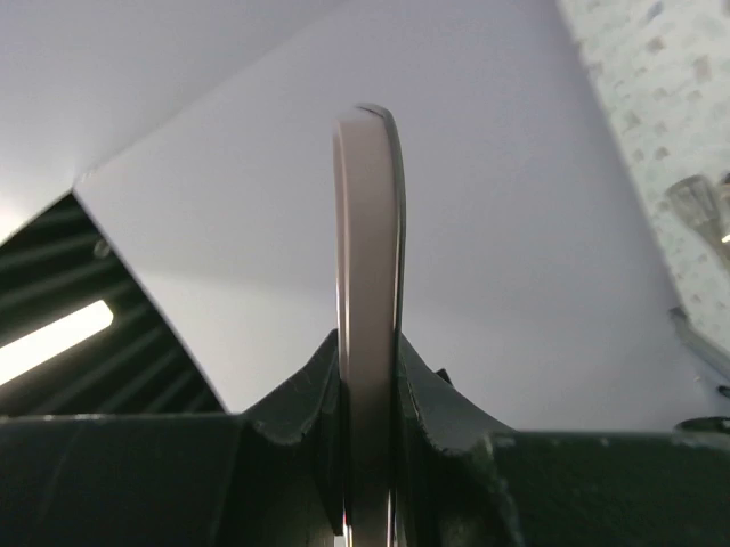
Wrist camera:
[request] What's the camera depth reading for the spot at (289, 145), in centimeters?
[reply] 80.1cm.
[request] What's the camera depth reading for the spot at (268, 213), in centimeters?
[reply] 84.7cm.
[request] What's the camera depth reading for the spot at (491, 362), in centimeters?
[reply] 88.5cm.
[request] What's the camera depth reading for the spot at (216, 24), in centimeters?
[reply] 75.1cm.
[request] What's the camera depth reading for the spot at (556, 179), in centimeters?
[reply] 75.8cm.
